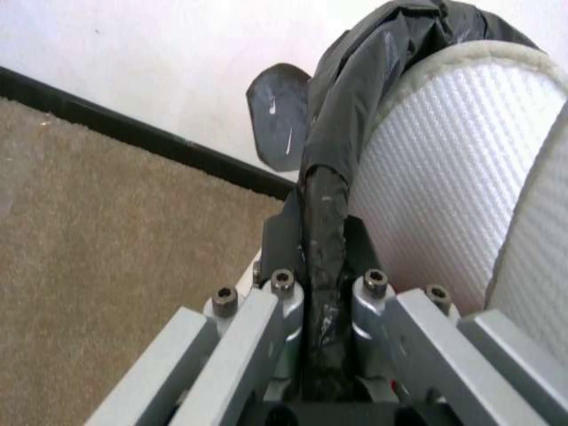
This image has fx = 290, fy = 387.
<question>Who is nearer to the camera, point (x=51, y=318) or point (x=212, y=135)?</question>
<answer>The nearer to the camera, of point (x=51, y=318) and point (x=212, y=135), is point (x=51, y=318).</answer>
<question>Need to know if point (x=162, y=154) is further from the camera than point (x=26, y=370). Return a boolean.</question>
<answer>True</answer>
<question>If I'm looking through this camera, how far away is point (x=214, y=274)? Use centimetres.</question>
<answer>The distance from the camera to point (x=214, y=274) is 52.8 centimetres.</answer>
<question>i need the depth for point (x=9, y=168)
Use centimetres.</question>
<answer>By my estimate, point (x=9, y=168) is 45.3 centimetres from the camera.</answer>
